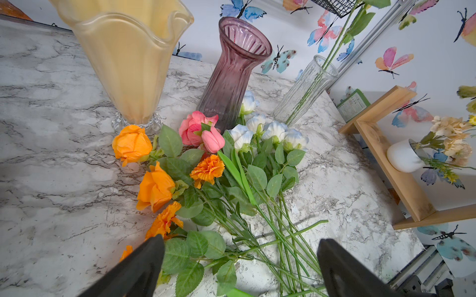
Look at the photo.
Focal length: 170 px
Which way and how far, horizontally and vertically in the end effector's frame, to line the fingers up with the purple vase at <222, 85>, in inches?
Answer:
Left: 1 inch / up: 2 inches
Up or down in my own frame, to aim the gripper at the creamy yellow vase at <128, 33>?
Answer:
Up
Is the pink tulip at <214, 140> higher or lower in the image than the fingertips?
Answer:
Higher
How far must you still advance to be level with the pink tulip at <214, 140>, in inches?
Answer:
Approximately 8 inches
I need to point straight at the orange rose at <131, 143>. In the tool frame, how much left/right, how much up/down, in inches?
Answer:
Left: 7 inches / down: 1 inch
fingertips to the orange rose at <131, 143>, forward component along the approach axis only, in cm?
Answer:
Approximately 19 centimeters
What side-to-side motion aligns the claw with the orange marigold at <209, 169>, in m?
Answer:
Left: 0.05 meters
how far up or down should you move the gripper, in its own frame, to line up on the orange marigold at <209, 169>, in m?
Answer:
Down: 0.07 meters
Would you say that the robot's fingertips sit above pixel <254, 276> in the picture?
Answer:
Yes
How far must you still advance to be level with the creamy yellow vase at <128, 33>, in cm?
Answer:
Approximately 14 centimeters
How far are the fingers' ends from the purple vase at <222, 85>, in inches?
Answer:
Approximately 11 inches
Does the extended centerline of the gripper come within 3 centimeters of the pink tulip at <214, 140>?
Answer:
No
